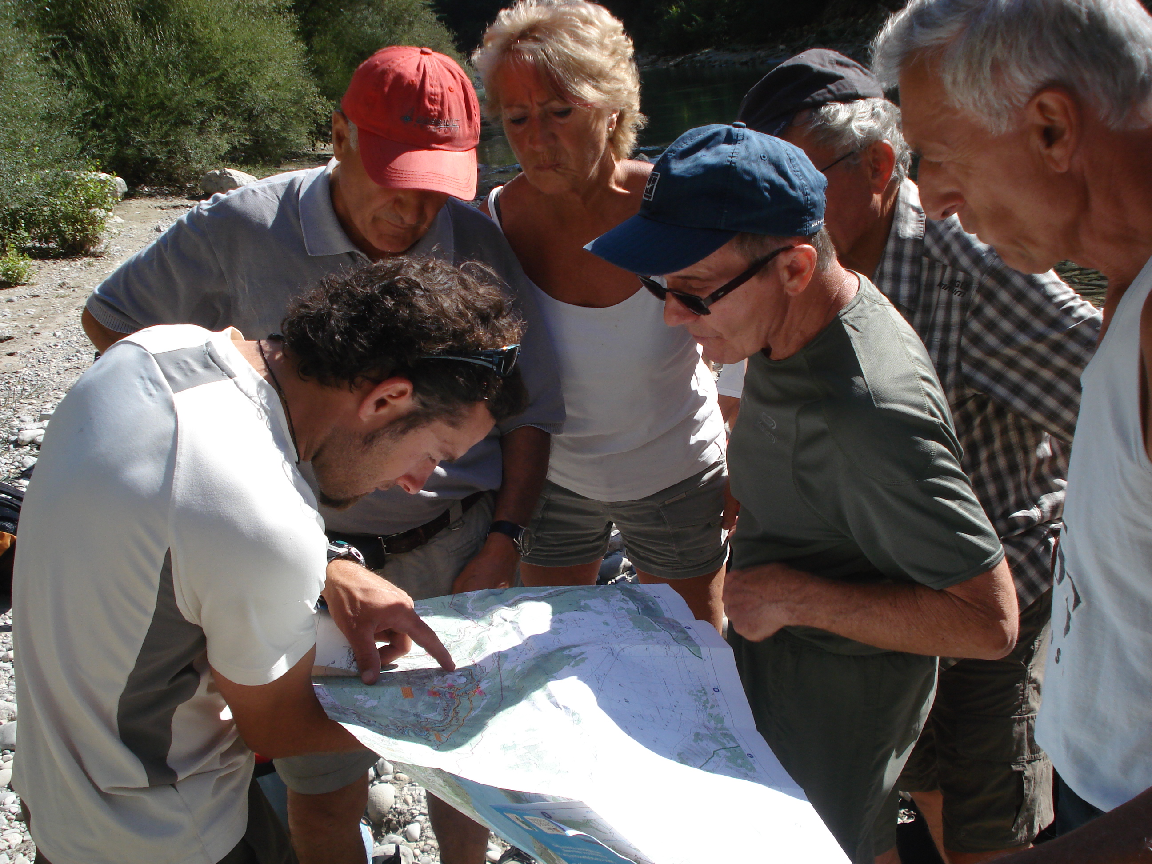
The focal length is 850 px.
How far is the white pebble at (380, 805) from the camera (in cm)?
272.5
